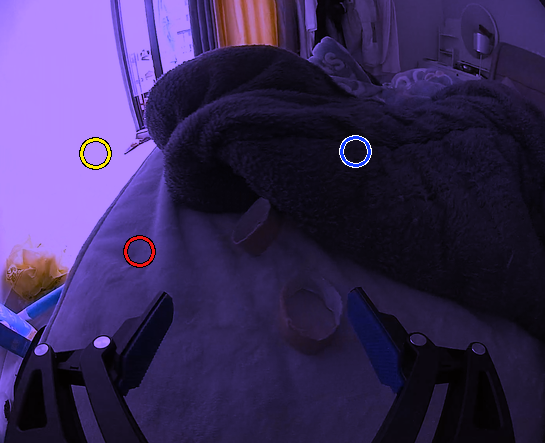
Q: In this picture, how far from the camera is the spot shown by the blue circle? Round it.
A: Approx. 7 inches.
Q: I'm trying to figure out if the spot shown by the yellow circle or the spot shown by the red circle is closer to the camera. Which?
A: The spot shown by the red circle.
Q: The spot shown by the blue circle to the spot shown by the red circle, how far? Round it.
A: Approx. 8 inches.
